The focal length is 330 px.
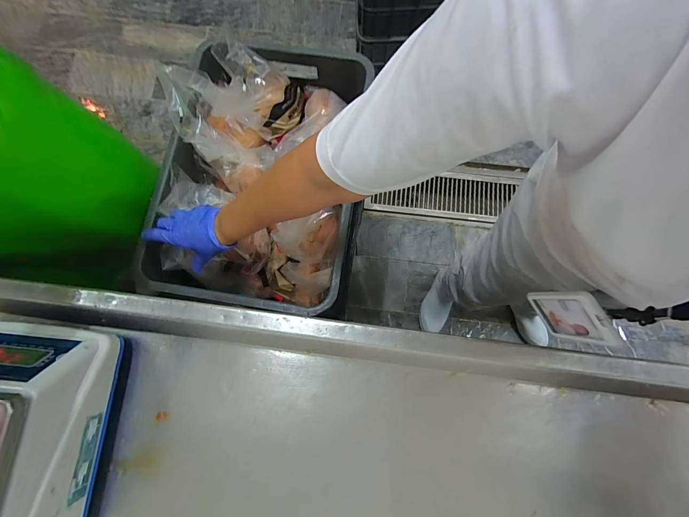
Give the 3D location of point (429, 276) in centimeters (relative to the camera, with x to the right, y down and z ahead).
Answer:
(32.6, 6.9, 126.1)

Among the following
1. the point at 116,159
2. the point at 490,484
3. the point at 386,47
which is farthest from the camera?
the point at 386,47

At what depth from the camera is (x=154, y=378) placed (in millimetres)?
456

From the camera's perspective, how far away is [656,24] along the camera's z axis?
0.127 m

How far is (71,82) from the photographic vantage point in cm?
154.2

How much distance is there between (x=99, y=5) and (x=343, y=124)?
7.063 ft

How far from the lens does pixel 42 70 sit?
1.556 meters

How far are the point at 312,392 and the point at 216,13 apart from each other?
1.848 metres

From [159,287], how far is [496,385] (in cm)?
54.9

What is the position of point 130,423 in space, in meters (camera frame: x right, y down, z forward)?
(-0.287, 0.222, 0.440)

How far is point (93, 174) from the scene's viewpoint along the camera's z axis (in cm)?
56.0

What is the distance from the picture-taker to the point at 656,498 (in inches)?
17.22

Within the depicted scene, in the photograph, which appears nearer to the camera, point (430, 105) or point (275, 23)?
point (430, 105)

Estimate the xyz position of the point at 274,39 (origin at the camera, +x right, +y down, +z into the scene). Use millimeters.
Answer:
(-319, -994, 1490)

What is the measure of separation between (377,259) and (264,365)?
0.875 meters

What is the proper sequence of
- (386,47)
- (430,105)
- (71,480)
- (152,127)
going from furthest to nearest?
(152,127), (386,47), (71,480), (430,105)

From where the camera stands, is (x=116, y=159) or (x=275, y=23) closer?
(x=116, y=159)

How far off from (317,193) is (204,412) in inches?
13.13

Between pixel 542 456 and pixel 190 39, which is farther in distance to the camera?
pixel 190 39

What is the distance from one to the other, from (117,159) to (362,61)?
497 millimetres

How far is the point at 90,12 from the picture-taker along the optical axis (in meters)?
1.637

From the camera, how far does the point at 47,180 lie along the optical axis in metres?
0.502

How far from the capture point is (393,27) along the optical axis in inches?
44.94
